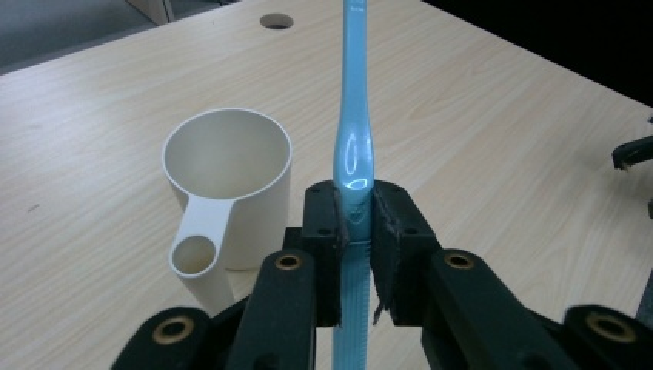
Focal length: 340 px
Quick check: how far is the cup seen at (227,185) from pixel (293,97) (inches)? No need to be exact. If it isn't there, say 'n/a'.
~7 in
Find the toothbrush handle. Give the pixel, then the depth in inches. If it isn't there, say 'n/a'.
(353,162), 4 in
